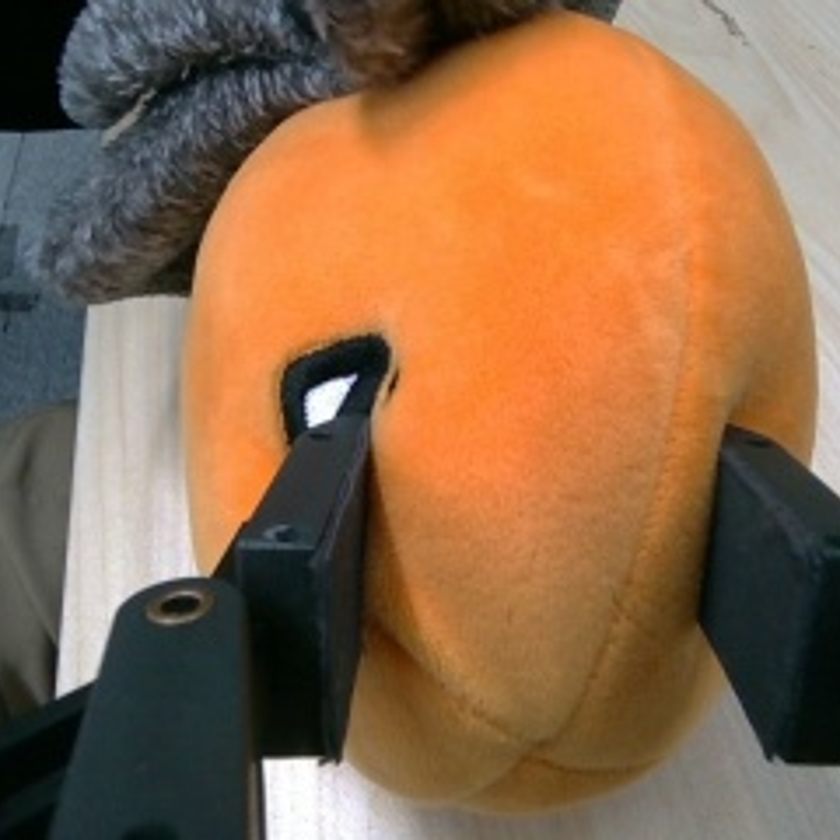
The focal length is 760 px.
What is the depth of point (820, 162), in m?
0.260
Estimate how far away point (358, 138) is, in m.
0.105
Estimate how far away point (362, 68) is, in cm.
11.8
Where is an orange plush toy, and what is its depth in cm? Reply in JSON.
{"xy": [498, 243], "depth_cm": 8.9}
